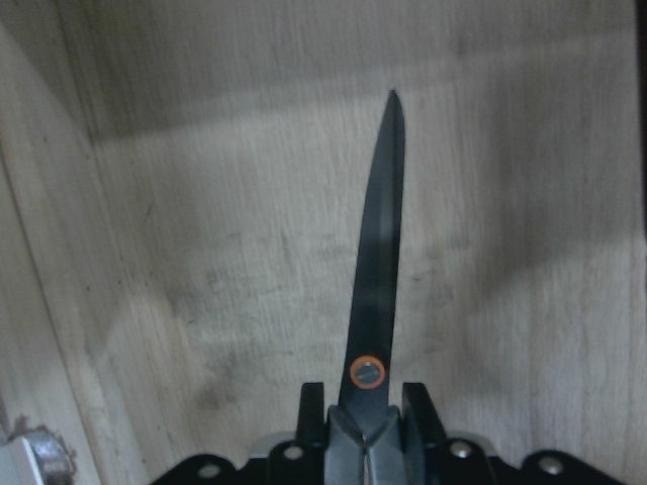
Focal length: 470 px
How far do the fingertips need to slide left or right to match up with the dark blade (metres)? Return JSON. Positive means right.
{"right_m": 0.003}
Where is the dark blade vertically relative to where my hand is pointing, in the wrist camera image (metres)? Return JSON. Count up as positive.
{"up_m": 0.051}
